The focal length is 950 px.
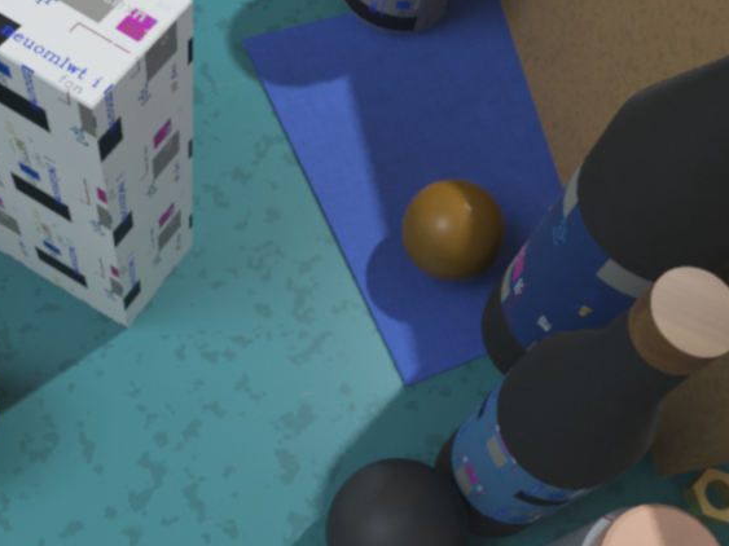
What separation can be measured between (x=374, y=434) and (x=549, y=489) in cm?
13.2

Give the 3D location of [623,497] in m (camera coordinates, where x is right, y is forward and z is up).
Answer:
(0.138, 0.504, -0.120)

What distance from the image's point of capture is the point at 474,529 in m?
0.474

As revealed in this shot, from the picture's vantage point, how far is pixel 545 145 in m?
0.590

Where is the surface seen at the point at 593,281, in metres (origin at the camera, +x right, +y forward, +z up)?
(0.098, 0.404, -0.004)

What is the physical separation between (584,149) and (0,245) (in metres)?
0.323

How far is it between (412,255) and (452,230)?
0.030m

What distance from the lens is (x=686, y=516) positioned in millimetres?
396

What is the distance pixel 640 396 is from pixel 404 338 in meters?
0.214

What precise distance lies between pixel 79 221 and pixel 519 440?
8.11 inches

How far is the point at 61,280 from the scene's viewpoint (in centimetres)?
49.2

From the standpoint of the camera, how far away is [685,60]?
1.432 feet

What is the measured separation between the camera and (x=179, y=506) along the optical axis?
466 mm

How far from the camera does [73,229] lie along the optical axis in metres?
0.423

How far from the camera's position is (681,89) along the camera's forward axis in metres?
0.341

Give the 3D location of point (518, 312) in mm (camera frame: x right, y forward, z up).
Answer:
(77, 473, -20)

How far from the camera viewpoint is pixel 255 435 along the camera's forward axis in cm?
48.7
